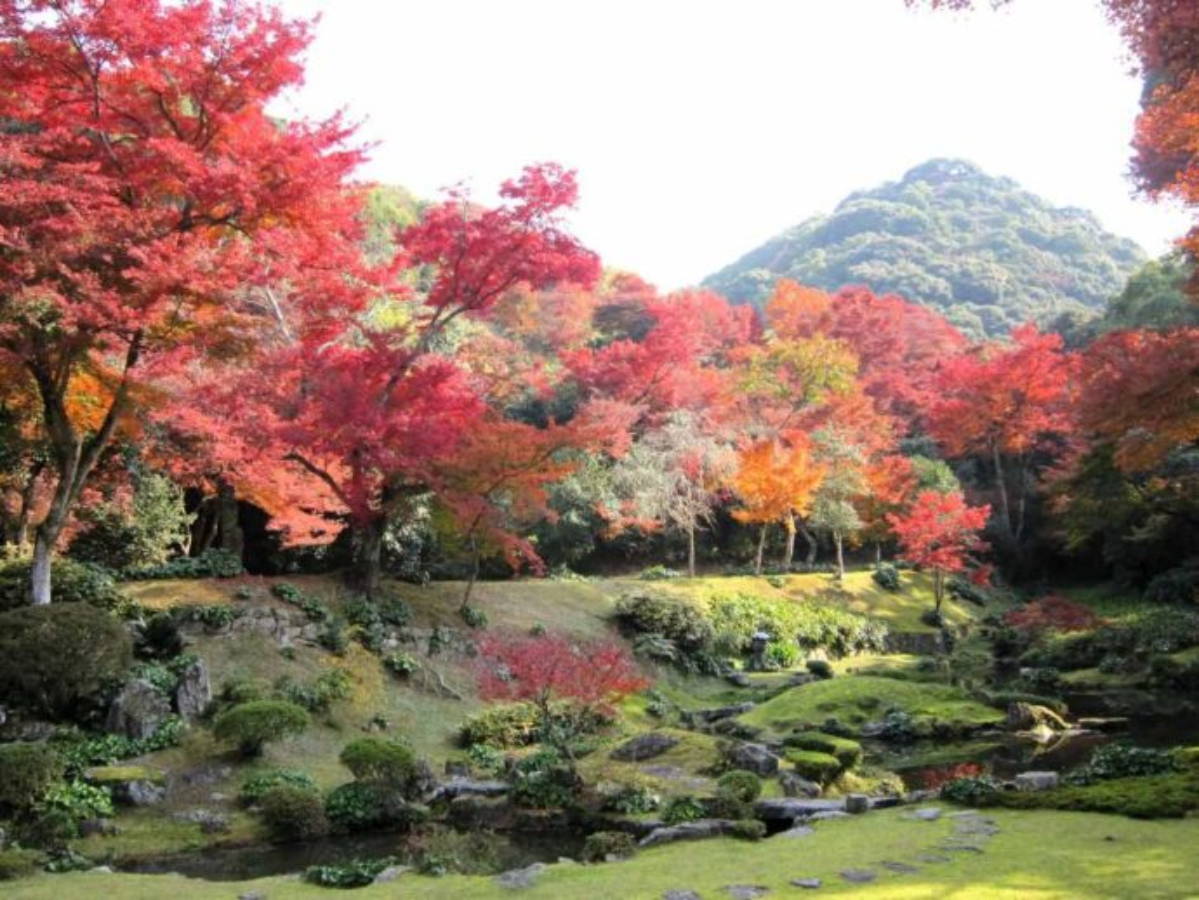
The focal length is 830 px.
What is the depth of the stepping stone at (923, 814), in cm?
807.8
